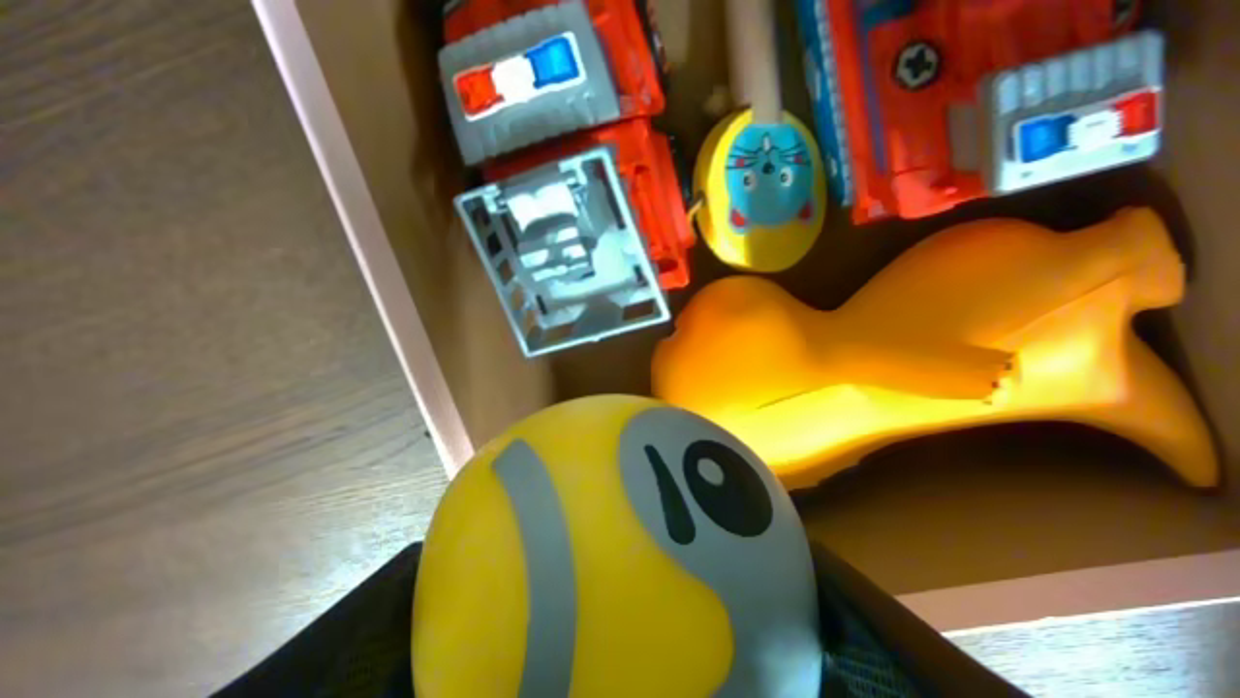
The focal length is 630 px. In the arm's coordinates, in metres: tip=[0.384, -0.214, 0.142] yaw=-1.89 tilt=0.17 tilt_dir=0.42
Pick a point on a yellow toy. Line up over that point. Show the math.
Yellow toy: pixel (617, 571)
Going straight down, the gripper lands at: (659, 349)
Offset right in the picture ≈ 0.004 m
Offset up in the picture ≈ 0.018 m (measured in the arm's xy plane; from this camera angle, the point appears below the landing spot)
Picture right, in the arm's axes = (cos(yaw), sin(yaw)) = (cos(-1.89), sin(-1.89)) = (-0.314, -0.949)
Picture up, in the arm's axes = (-sin(yaw), cos(yaw)) = (0.949, -0.314)
Move = offset right · picture right + offset up · picture up = 0.004 · (-0.314, -0.949) + 0.018 · (0.949, -0.314) = (0.016, -0.009) m
Goal = tip + move = (0.384, -0.214) + (0.016, -0.009) = (0.400, -0.223) m
Distance to move = √(0.016² + (-0.009)²) = 0.018 m
Lined up before the move (within 0.02 m)? 0.018 < 0.02, so yes
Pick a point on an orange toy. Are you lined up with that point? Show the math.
Orange toy: pixel (983, 338)
Going straight down, the gripper lands at: (659, 349)
Offset right in the picture ≈ 0.083 m
Offset up in the picture ≈ 0.016 m
Picture right, in the arm's axes = (cos(yaw), sin(yaw)) = (cos(-1.89), sin(-1.89)) = (-0.314, -0.949)
Picture up, in the arm's axes = (-sin(yaw), cos(yaw)) = (0.949, -0.314)
Move = offset right · picture right + offset up · picture up = 0.083 · (-0.314, -0.949) + 0.016 · (0.949, -0.314) = (-0.011, -0.084) m
Goal = tip + move = (0.384, -0.214) + (-0.011, -0.084) = (0.373, -0.298) m
Distance to move = √((-0.011)² + (-0.084)²) = 0.085 m
Lined up (within 0.02 m)? 0.085 ≥ 0.02, so no
